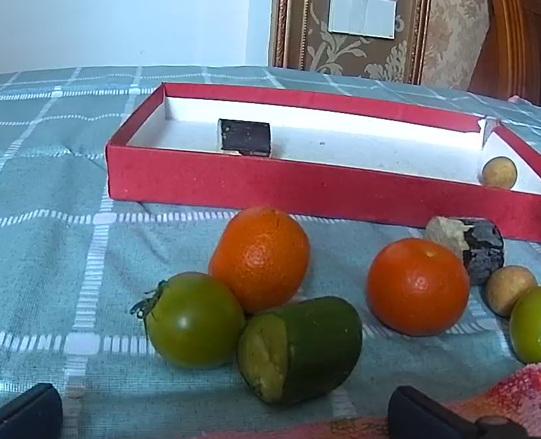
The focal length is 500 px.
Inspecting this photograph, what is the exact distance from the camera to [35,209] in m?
0.259

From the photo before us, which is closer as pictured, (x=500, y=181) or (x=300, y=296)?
(x=300, y=296)

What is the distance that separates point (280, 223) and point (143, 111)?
20.5 cm

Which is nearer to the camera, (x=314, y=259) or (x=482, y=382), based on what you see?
(x=482, y=382)

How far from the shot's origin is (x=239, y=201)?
0.277 metres

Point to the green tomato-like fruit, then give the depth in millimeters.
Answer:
(194, 320), 154 millimeters

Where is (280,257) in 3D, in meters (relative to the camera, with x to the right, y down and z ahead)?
(0.004, 0.014, 0.183)

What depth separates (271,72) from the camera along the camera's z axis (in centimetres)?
67.6

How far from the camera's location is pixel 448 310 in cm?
18.3

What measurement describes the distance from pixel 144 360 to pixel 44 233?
10.9 centimetres

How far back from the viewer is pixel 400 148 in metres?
0.415

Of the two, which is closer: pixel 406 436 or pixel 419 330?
pixel 406 436

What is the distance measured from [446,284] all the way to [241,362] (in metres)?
0.085

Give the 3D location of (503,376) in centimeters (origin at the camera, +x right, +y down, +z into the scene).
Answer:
(9.5, 6.0, 17.7)

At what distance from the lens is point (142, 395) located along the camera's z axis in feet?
0.497

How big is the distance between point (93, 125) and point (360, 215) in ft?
0.819

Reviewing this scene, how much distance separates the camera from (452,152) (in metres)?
0.428

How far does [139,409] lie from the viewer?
0.146 meters
